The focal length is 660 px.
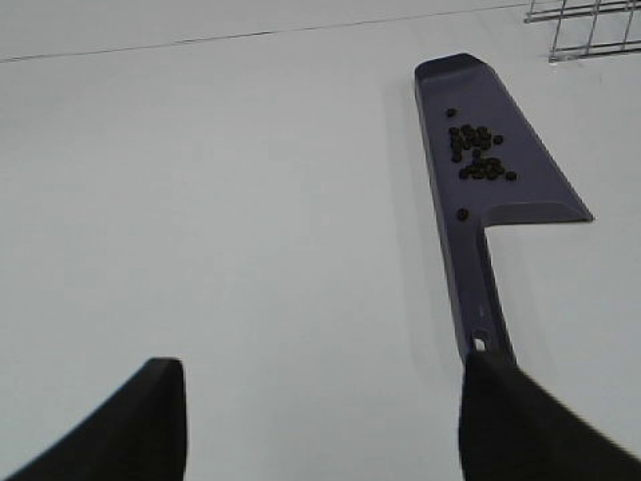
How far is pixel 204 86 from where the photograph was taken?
612mm

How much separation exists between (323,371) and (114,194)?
0.229 meters

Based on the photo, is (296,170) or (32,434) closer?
(32,434)

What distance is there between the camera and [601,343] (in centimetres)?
41.4

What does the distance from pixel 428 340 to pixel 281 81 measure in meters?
0.307

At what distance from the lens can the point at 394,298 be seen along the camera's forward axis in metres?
0.441

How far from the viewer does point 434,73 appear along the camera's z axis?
0.610 metres

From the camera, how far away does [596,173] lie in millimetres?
516

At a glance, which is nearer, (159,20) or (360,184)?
(360,184)

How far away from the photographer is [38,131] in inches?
22.60

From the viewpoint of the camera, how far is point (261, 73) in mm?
623

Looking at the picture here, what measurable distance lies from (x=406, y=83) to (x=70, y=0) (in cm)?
40.5

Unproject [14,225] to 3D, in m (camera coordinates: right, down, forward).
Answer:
(-0.230, -0.011, 0.499)

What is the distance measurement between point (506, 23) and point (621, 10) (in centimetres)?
12.1

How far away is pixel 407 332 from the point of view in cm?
42.3

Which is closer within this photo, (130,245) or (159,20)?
(130,245)

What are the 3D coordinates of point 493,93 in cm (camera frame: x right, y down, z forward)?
(15.4, -13.2, 59.0)

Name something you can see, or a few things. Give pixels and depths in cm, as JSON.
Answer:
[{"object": "beans", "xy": [478, 154], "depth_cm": 53.7}]
